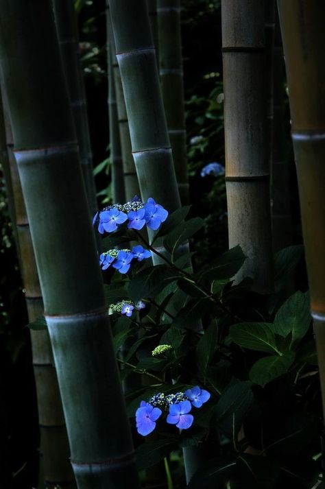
> i need the depth for the bamboo segment joint at (105, 462)
I need it in metres.
1.80
> Along whichever side is longest, how long is the hydrangea flower cluster at (173, 408)? I need it in metres.
0.14
> Let's figure out how wide the blue hydrangea flower at (147, 418) is. I need it in metres.
0.06
> Compute the depth of the green leaf at (233, 407) in camera coordinates. I need it in metres.
1.88
> Estimate how far from the lens the blue hydrangea flower at (147, 418) is. I need it in metres.
1.91
